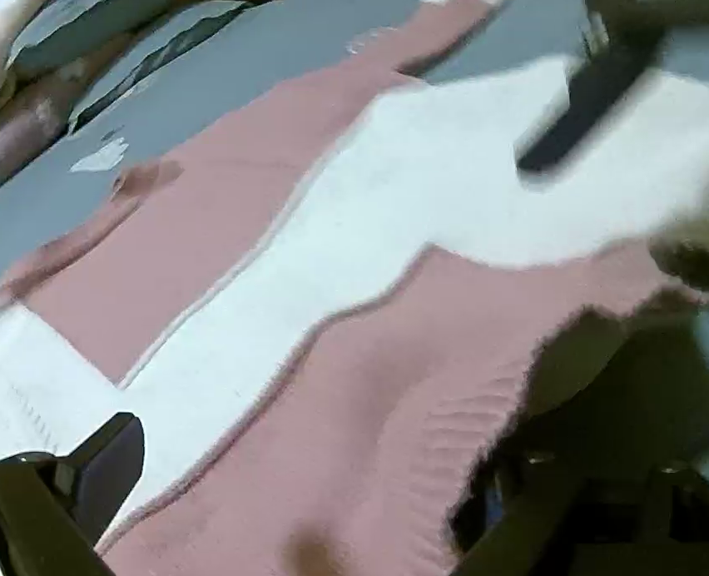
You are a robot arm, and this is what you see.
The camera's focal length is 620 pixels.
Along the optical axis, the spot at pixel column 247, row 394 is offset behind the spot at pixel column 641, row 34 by 0.111 m.
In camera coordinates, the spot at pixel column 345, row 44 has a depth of 0.646 m.
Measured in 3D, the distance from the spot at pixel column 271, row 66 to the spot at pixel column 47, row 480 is 0.679 m.
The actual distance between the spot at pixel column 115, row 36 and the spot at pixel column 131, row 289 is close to 0.871 m.
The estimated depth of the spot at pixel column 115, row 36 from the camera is 1.040 m.
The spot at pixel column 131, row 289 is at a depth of 0.376 m.
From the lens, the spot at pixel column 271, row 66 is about 0.703 m away.
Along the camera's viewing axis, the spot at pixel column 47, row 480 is 0.094 m out.
